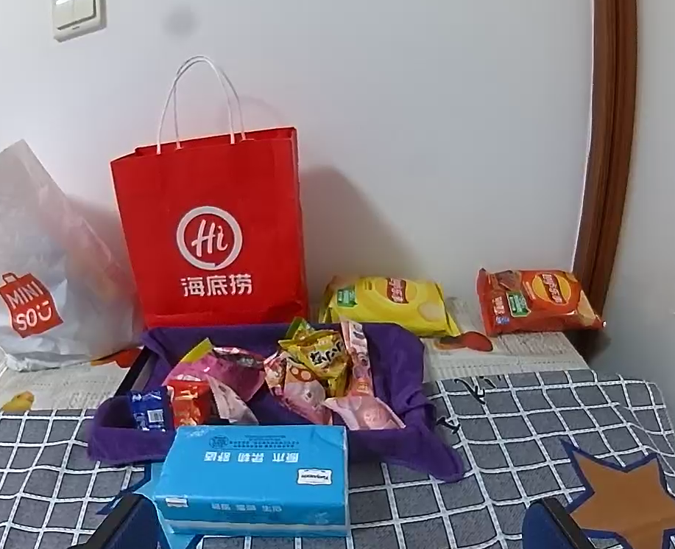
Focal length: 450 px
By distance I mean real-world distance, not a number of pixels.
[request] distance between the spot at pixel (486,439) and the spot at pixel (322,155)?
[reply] Roughly 44.3 cm in a straight line.
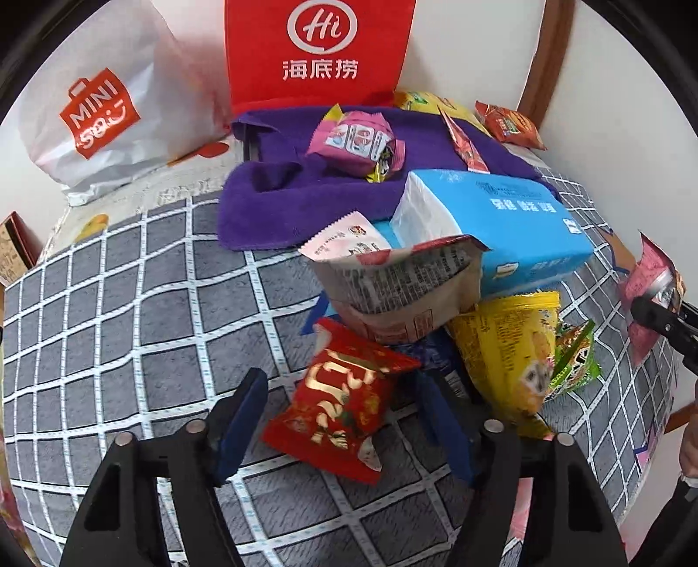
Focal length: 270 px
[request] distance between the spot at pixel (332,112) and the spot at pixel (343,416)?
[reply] Roughly 25.3 cm in a straight line.
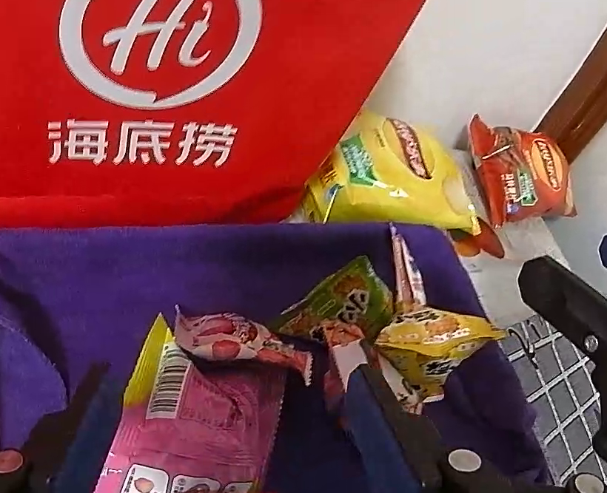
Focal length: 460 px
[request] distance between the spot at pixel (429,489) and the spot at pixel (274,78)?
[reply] Roughly 18.5 cm in a straight line.
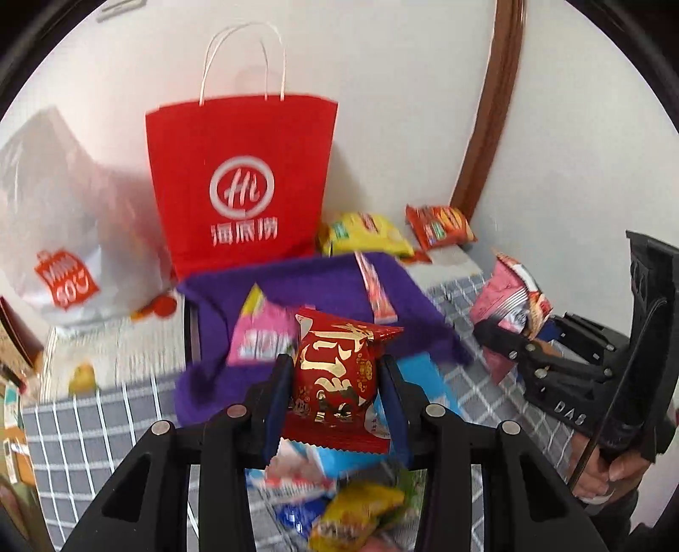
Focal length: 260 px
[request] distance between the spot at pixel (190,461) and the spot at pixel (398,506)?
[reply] Roughly 19.5 cm in a straight line.
